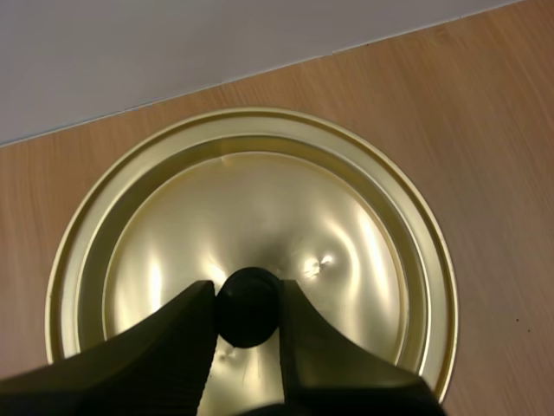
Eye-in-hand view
> In the actual world, point (364, 64) is how far from point (514, 211)? (Unit: centimetres) Tell me briefly.
approx 17.4 centimetres
> how far away is point (248, 33) from the camera in this shot
(Unit: centimetres) Tell me briefly.
24.8 centimetres from the camera.
> I'd like the distance from the camera to point (70, 115). (Unit: centimetres) Tell me briefly.
Looks like 27.8 centimetres.
> How far is point (514, 211) from me, looking through this camera? (Unit: centimetres) Tell me briefly.
Point (514, 211) sits about 26.7 centimetres away.
> From the camera, how far is point (364, 64)? (Unit: centimetres) Tell me briefly.
Its depth is about 29.7 centimetres.
> How far off is point (492, 117) from whoever took this picture? (Unit: centimetres) Tell me briefly.
Its depth is about 28.4 centimetres.
> I'd like the distance from the camera to point (499, 129). (Unit: centimetres) Tell me briefly.
Depth: 28.1 centimetres.
> Point (61, 188): less than 10 centimetres from camera?
No.
